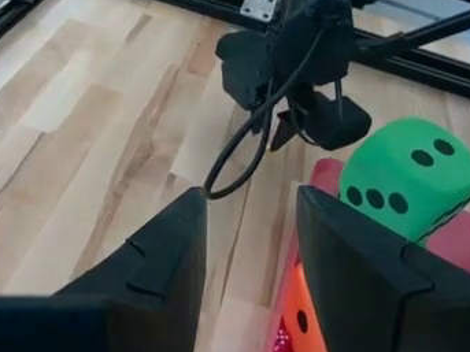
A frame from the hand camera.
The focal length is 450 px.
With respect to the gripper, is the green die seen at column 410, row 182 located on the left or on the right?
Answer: With respect to the fingers, the green die seen at column 410, row 182 is located on the right.
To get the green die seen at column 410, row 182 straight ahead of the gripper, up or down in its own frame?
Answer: For pointing at the green die seen at column 410, row 182, the required vertical shift in the end effector's frame is down.
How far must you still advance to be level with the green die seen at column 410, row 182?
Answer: The axial distance from the jaws to the green die seen at column 410, row 182 is 0.180 m.
